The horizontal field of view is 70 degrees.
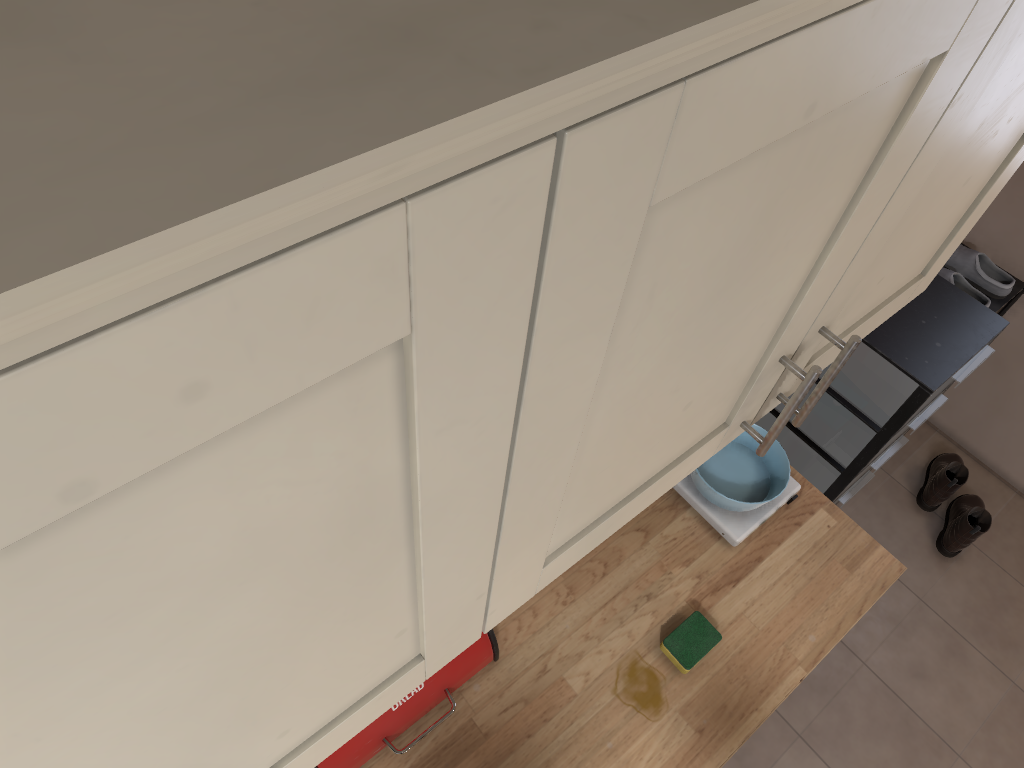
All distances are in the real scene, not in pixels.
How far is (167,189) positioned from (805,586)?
1459 mm

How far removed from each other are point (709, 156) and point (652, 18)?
0.14 meters

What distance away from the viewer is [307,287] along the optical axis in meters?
0.25

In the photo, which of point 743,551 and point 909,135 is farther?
point 743,551

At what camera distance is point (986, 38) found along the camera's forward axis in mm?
530

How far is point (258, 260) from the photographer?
0.23 metres

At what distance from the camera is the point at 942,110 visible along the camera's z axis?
0.58 meters

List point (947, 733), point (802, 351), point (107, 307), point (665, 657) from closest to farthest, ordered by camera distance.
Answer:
point (107, 307) < point (802, 351) < point (665, 657) < point (947, 733)

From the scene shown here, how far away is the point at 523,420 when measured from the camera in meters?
0.45

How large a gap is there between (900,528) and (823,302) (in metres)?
2.15

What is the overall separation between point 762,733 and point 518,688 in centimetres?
121.0

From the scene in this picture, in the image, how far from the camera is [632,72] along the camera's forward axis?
0.26m

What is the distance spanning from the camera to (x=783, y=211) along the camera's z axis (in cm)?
52.0

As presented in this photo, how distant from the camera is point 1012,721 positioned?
7.159ft

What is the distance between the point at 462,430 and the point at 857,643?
2.32m

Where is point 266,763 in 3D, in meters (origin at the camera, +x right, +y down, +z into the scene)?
(-0.202, 0.312, 0.600)

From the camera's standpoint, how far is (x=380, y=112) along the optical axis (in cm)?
20.1

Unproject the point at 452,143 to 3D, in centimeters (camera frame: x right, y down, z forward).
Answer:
(-1.8, -7.3, 22.0)

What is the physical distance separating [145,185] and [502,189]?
0.452ft

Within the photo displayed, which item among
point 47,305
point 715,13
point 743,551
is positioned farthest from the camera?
point 743,551

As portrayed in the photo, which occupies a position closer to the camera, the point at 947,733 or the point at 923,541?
the point at 947,733

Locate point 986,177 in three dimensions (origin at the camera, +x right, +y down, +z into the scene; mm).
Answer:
(587, -256, 905)
